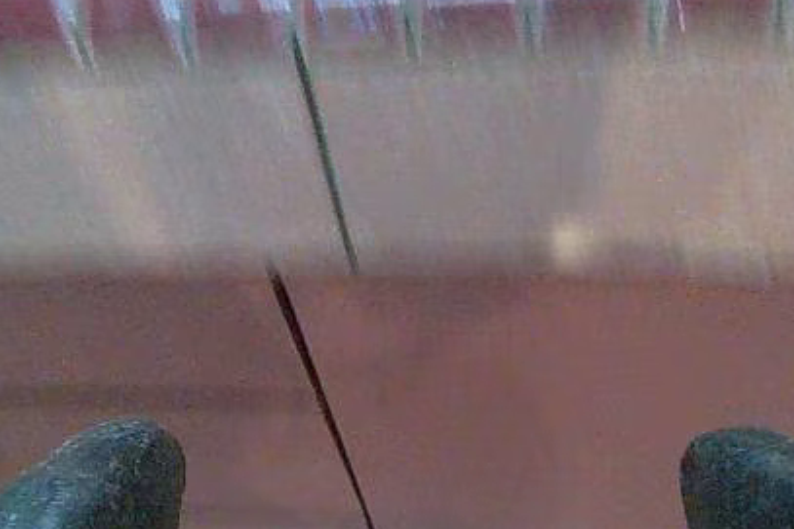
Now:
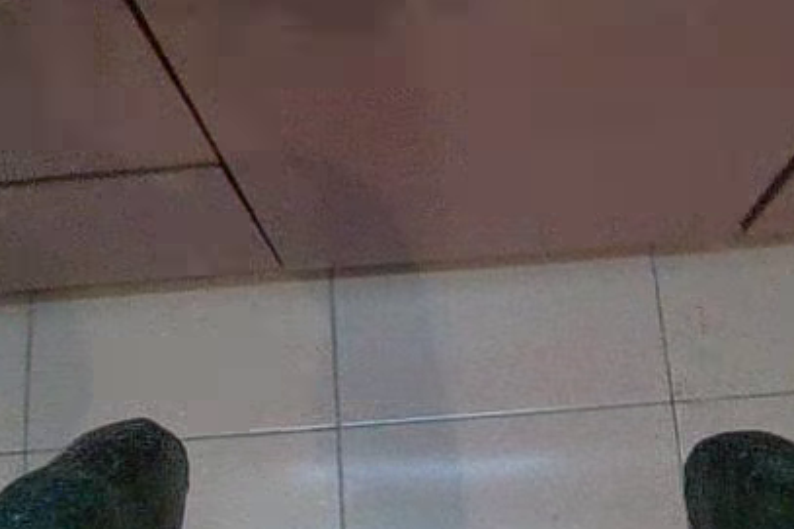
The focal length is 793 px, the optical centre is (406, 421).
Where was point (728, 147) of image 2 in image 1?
out of view
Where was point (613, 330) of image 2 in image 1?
out of view
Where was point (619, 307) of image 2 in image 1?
out of view
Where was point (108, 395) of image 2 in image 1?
out of view
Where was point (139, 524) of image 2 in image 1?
on the gripper
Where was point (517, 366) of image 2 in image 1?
out of view
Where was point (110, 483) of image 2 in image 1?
on the gripper
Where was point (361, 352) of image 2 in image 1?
out of view
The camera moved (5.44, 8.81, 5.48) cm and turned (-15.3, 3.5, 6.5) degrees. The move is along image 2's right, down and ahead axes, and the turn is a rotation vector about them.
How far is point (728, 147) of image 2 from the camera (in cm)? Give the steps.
In image 1: out of view, so can't triangulate
Depth by eye ≈ 51.0 cm
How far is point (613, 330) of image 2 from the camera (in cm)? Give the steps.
In image 1: out of view, so can't triangulate
Depth by eye ≈ 69.8 cm
